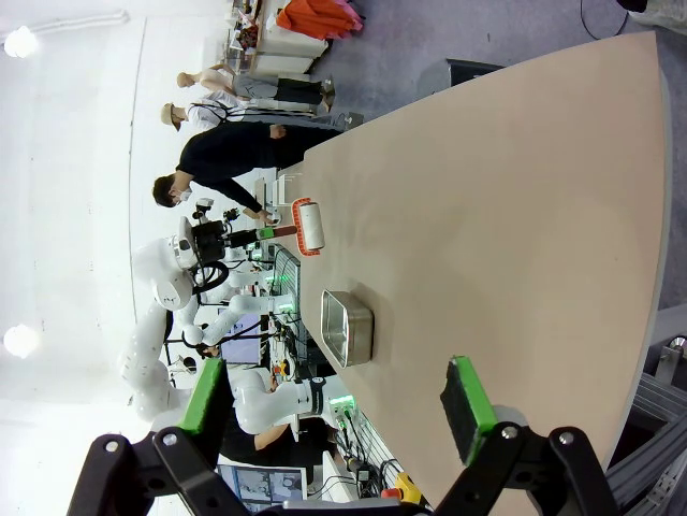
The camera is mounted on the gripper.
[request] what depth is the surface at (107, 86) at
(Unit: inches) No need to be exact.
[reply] 156
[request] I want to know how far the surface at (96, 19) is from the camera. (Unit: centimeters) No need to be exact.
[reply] 360
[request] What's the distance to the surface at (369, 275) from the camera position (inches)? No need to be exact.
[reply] 29
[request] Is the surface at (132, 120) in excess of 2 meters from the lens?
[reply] yes
